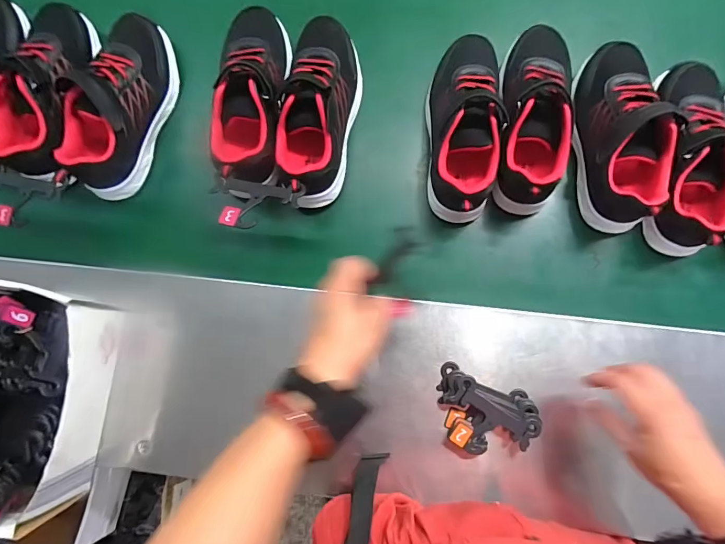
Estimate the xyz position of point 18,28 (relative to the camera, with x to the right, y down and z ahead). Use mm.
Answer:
(-470, -333, 556)

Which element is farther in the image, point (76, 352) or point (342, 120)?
point (342, 120)

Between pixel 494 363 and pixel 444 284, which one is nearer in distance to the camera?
pixel 494 363

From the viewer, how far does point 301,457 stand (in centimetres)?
28.9

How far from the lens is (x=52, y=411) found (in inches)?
15.52

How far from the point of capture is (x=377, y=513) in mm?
362

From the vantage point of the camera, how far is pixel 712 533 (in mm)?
269

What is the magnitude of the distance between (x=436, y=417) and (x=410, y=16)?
0.96 meters

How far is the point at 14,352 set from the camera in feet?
1.34

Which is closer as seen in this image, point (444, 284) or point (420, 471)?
point (420, 471)

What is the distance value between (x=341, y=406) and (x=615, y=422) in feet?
0.82

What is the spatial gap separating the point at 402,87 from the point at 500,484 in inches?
37.85

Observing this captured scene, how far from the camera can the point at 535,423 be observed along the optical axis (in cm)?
40.8

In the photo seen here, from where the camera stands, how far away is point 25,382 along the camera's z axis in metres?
0.38

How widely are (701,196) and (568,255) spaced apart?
0.549 feet

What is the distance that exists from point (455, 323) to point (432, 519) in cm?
20.8

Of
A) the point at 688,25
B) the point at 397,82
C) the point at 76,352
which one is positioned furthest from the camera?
the point at 397,82

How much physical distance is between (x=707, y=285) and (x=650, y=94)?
0.24 m

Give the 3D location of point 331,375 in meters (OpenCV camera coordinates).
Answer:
(-0.025, 0.088, 0.319)

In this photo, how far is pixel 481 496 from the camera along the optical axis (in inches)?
16.96

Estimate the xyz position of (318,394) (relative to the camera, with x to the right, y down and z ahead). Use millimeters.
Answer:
(-38, 110, 336)

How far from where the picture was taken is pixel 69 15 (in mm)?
526

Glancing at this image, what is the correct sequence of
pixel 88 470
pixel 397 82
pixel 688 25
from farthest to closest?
pixel 397 82 → pixel 688 25 → pixel 88 470
